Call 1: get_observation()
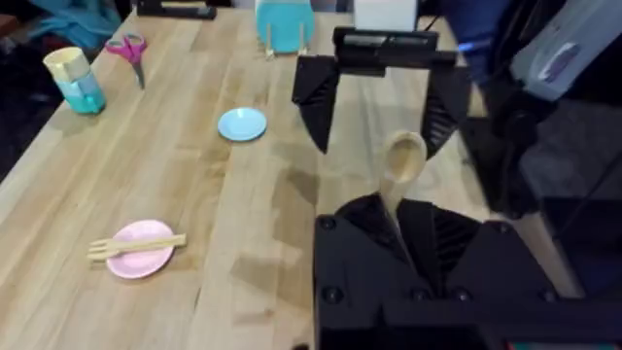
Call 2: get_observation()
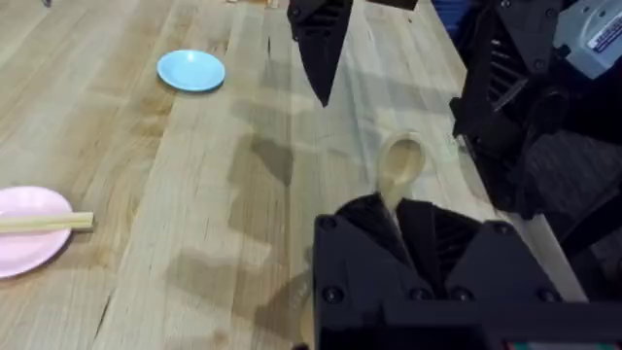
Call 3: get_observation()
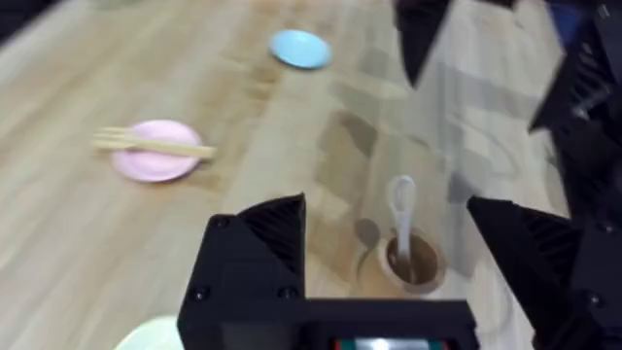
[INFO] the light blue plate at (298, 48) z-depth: 0.508m
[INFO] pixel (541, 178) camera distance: 0.446m
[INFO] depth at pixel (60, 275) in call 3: 0.288m
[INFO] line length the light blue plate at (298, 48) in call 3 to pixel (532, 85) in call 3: 0.377m
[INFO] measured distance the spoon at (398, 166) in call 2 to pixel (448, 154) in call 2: 0.289m
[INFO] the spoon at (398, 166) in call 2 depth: 0.204m
